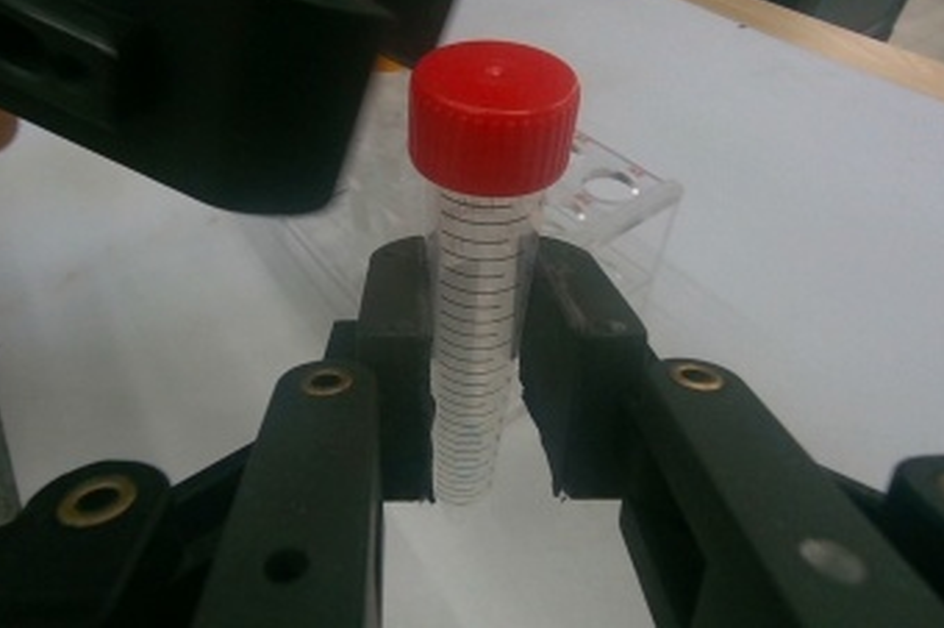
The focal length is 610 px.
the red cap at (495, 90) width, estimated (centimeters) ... 1.8
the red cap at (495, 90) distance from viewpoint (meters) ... 0.063
